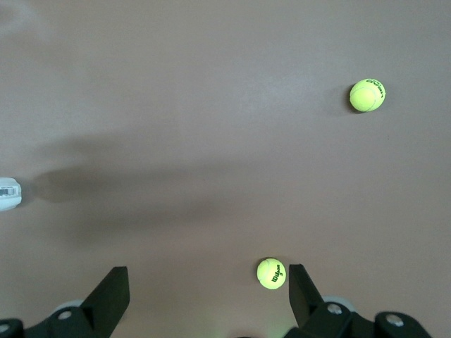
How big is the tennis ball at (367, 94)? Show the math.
Real size ≈ 6.5 cm
Edge pixels: (367, 79), (367, 111)
Size in the image = 111 - 79 = 32 px
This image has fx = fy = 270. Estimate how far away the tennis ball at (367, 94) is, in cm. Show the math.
Distance from the camera = focal length · real size / size in the image = 270 · 6.5 / 32 = 54.8 cm
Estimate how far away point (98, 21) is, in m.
0.595
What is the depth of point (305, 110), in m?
0.611
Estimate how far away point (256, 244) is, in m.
0.674
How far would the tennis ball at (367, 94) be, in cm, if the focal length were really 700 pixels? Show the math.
Distance from the camera = focal length · real size / size in the image = 700 · 6.5 / 32 = 142.2 cm
